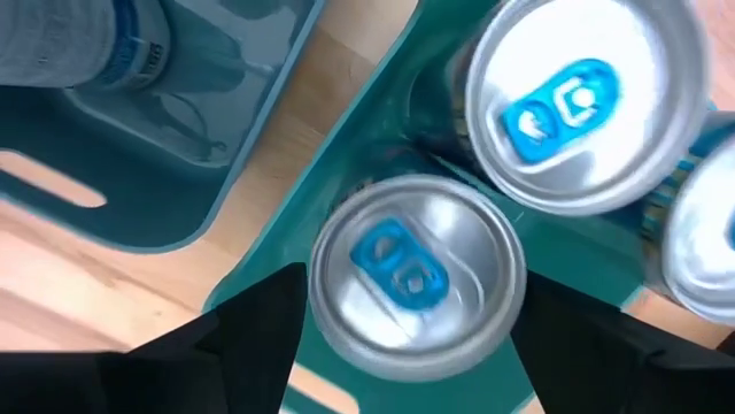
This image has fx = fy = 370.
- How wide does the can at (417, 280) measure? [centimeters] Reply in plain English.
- The estimated width of the can at (417, 280) is 5.2 cm.
